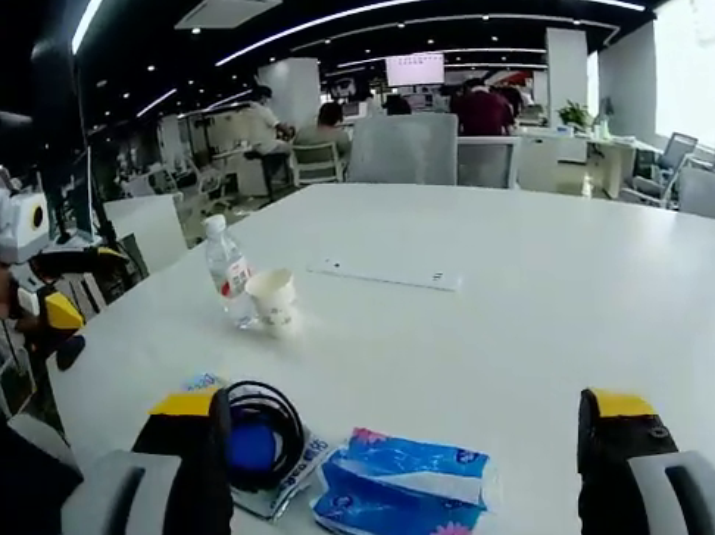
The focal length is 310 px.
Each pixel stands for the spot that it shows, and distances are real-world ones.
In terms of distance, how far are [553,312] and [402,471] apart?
33.6cm

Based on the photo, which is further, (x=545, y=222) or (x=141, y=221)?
(x=141, y=221)

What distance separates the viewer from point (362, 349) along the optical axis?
412 mm

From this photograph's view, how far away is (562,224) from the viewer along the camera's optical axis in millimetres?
666

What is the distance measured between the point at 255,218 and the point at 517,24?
5505 millimetres

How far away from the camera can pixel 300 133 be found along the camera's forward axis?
290.2cm

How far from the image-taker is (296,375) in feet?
1.258

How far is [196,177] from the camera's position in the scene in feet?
14.863

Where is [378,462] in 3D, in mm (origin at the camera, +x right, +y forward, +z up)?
(13, 232, -170)

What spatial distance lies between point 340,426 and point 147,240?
7.262ft

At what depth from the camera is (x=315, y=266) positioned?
0.636m

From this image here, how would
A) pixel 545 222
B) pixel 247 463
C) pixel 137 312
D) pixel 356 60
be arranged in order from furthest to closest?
pixel 356 60 → pixel 545 222 → pixel 137 312 → pixel 247 463

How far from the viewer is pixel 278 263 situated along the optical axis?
2.201ft

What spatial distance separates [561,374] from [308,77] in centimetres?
575.0

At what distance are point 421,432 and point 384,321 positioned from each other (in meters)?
0.196

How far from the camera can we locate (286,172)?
367.2 cm

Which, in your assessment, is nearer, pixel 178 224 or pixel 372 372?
pixel 372 372

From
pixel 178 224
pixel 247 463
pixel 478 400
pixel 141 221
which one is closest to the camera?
pixel 247 463

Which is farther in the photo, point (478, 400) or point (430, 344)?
point (430, 344)

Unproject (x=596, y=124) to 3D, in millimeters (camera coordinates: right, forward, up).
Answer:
(2598, 2400, 1591)

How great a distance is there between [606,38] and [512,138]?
467.6 cm

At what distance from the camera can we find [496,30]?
393.0 centimetres

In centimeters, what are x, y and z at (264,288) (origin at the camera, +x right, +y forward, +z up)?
(-13.5, 43.4, -3.1)
